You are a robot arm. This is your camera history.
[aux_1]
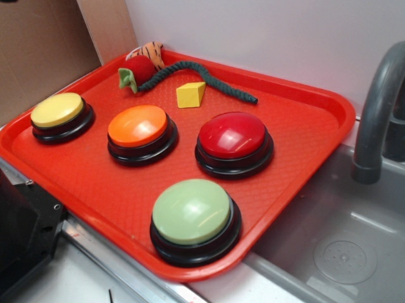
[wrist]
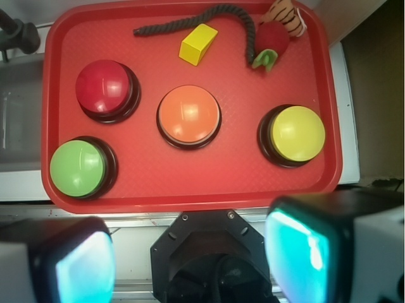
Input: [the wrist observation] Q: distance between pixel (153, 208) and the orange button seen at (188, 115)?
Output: 5.0in
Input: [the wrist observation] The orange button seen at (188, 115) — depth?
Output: 10.1in
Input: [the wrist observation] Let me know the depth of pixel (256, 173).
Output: 11.4in
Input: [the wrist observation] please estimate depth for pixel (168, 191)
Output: 11.2in
